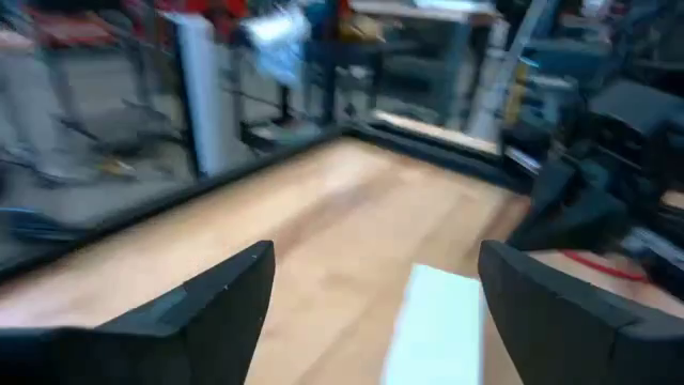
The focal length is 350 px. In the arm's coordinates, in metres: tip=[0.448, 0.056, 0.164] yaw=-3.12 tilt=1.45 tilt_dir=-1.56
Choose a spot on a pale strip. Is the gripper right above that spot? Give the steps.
Pale strip: pixel (433, 327)
Spot straight below the gripper: below the image
Gap right in the image ≈ 0.063 m
Gap up in the image ≈ 0.077 m
Image right, in the arm's axes = (cos(yaw), sin(yaw)) = (cos(-3.12), sin(-3.12)) = (-1.000, -0.022)
Image up, in the arm's axes = (-sin(yaw), cos(yaw)) = (0.022, -1.000)
Move = gap right × image right + gap up × image up = 0.063 × (-1.000, -0.022) + 0.077 × (0.022, -1.000) = (-0.061, -0.078) m
Target = tip + move = (0.448, 0.056) + (-0.061, -0.078) = (0.387, -0.022) m
Length of the move = √((-0.061)² + (-0.078)²) = 0.099 m
Lined up (within 0.02 m)? 0.099 ≥ 0.02, so no
